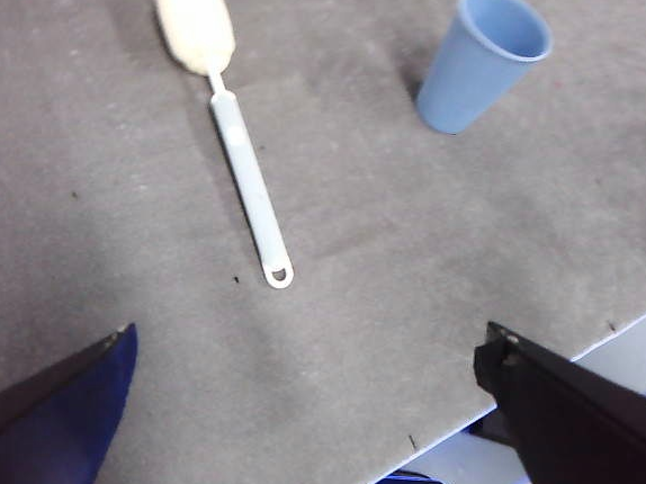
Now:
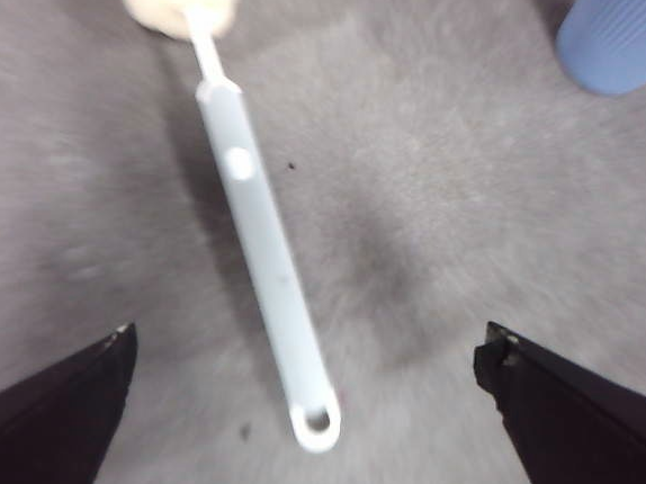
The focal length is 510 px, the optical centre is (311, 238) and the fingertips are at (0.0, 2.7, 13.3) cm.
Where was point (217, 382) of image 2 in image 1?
[220, 251]
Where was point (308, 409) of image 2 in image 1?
[274, 269]
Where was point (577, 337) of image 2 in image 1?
[427, 253]
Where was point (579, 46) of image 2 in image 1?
[426, 103]
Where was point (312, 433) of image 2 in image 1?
[276, 280]
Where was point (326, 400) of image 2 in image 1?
[285, 265]
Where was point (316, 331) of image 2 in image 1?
[279, 229]
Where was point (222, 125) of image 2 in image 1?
[225, 115]
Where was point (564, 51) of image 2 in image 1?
[420, 107]
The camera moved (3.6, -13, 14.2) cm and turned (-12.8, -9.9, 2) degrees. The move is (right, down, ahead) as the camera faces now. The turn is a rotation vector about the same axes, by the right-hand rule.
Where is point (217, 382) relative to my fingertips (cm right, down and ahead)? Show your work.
Same point in image 1: (220, 251)
Lens distortion: small
Without the rotation = (220, 251) rotated by (12.8, 9.9, -2) degrees = (307, 138)
Shift in y = 138 - 382 = -244 px
Pixels from centre = 138 - 238 = -100 px
Depth = (focal length * move down - pixels from centre * move ahead) / shift = (510 * (-13) - (-100) * 14.2) / (-244) = (-6630 - (-1420)) / (-244) = -5210 / (-244) = 21.4 cm
Right of the camera = (x - centre x) * depth / focal length = (217 - 311) * 21.4 / 510 = -3.9 cm
Down from the camera = (y - centre y) * depth / focal length = (382 - 238) * 21.4 / 510 = 6.0 cm
Offset = (right, down, depth) - fingertips = (-3.9, 6.0, 21.4) - (0.0, 2.7, 13.3) = (-3.9, 3.3, 8.1) cm
Between the fingers? no
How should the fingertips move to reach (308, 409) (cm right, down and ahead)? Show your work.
Same point in image 1: (274, 269)
Lens distortion: small
Without the rotation = (274, 269) rotated by (12.8, 9.9, -2) degrees = (362, 154)
Shift in y = 154 - 409 = -255 px
Pixels from centre = 154 - 238 = -84 px
Depth = (focal length * move down - pixels from centre * move ahead) / shift = (510 * (-13) - (-84) * 14.2) / (-255) = (-6630 - (-1192.8)) / (-255) = -5437.2 / (-255) = 21.3 cm
Right of the camera = (x - centre x) * depth / focal length = (308 - 311) * 21.3 / 510 = -0.1 cm
Down from the camera = (y - centre y) * depth / focal length = (409 - 238) * 21.3 / 510 = 7.1 cm
Offset = (right, down, depth) - fingertips = (-0.1, 7.1, 21.3) - (0.0, 2.7, 13.3) = (-0.1, 4.4, 8.0) cm
Between the fingers? no
